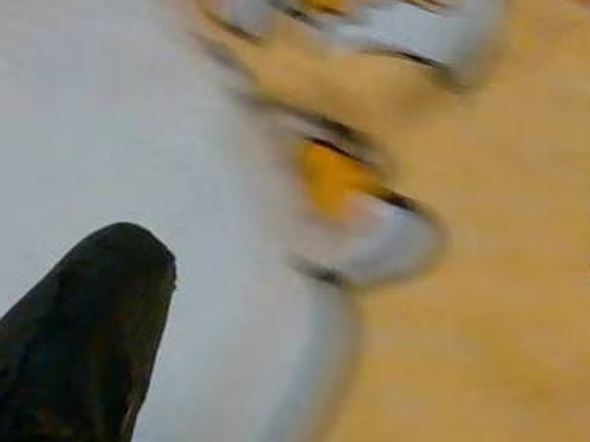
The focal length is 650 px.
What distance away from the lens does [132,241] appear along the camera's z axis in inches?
3.76

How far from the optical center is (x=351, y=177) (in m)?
0.305

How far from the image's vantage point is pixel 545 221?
0.809 ft

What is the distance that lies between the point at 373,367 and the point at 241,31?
27.3 centimetres

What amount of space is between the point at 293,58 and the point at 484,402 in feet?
0.746

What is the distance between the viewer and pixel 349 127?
318mm

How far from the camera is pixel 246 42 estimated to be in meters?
0.417

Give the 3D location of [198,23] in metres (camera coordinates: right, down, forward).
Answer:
(-0.072, -0.149, 0.492)

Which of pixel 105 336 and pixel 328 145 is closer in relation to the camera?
pixel 105 336

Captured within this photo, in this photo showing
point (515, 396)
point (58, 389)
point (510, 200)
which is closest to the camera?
point (58, 389)

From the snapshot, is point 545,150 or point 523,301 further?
point 545,150

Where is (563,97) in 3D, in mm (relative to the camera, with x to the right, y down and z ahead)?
(130, -60, 303)

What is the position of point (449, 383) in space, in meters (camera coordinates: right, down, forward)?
(0.052, 0.054, 0.214)

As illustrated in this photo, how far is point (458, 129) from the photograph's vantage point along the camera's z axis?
293mm

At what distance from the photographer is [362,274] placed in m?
0.244

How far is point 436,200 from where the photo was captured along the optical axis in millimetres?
260

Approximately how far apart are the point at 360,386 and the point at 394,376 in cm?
1.2

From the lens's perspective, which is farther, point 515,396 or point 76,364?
point 515,396

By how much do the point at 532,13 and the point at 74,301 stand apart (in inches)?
14.17

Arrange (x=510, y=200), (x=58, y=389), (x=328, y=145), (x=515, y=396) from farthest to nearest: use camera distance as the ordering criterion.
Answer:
(x=328, y=145) → (x=510, y=200) → (x=515, y=396) → (x=58, y=389)

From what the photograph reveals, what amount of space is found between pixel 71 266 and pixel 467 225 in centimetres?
18.9

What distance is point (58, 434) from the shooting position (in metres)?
0.066
